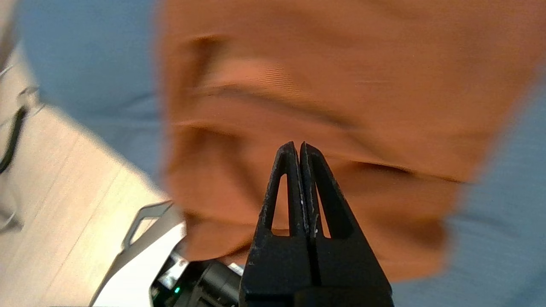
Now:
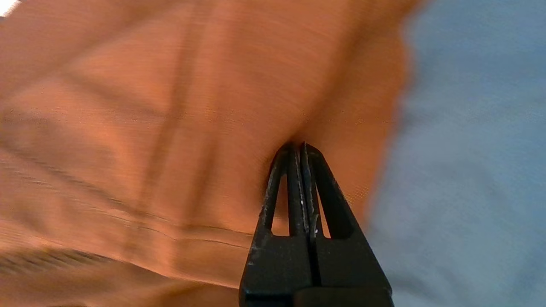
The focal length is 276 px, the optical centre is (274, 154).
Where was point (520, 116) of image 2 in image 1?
out of view
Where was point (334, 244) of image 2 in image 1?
on the gripper
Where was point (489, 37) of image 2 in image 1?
out of view
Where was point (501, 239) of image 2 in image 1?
out of view
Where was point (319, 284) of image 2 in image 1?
on the gripper
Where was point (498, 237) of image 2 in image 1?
out of view
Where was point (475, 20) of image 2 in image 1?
out of view
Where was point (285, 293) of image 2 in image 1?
on the gripper
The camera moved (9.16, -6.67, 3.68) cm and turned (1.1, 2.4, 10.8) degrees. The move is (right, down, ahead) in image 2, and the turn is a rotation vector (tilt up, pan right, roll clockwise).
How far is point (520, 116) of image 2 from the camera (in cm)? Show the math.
In image 1: out of view, so can't triangulate
Estimated depth: about 15.9 cm
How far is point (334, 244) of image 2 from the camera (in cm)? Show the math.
In image 1: it moves with the camera, so can't triangulate
Estimated depth: about 7.8 cm
